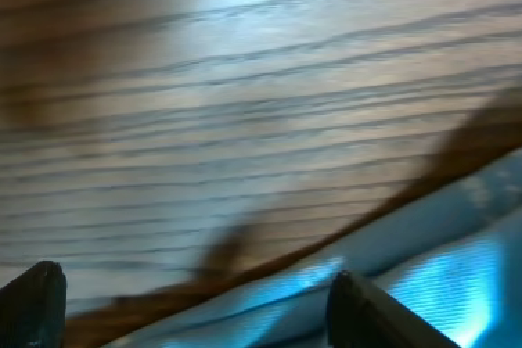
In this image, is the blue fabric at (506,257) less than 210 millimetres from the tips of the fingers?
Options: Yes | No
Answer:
Yes
